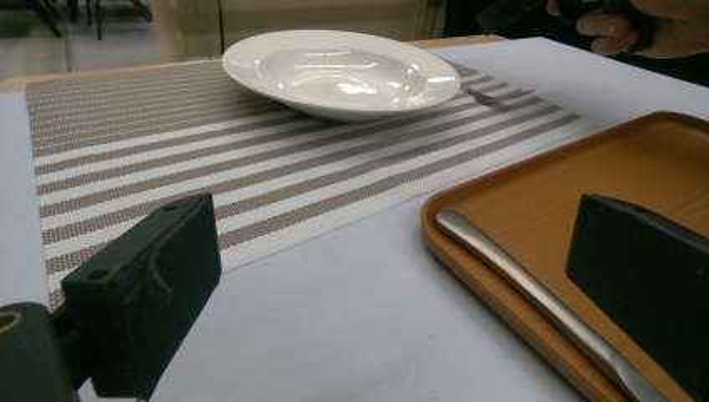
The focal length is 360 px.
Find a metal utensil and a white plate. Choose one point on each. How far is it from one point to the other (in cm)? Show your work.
Metal utensil: pixel (484, 97), depth ≈ 39.5 cm
White plate: pixel (345, 76), depth ≈ 38.3 cm
Difference in the image plane ≈ 15.2 cm
Depth difference = 39.5 - 38.3 = 1.2 cm
Straight-line distance = √(difference in the image plane² + depth difference²) = √(15.2² + 1.2²) = 15.2 cm
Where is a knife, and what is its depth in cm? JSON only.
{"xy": [453, 223], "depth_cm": 20.5}
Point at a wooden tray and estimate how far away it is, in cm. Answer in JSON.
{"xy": [639, 163], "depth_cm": 30.4}
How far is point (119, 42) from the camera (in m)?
2.513
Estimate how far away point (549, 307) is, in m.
0.166
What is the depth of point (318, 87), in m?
0.350
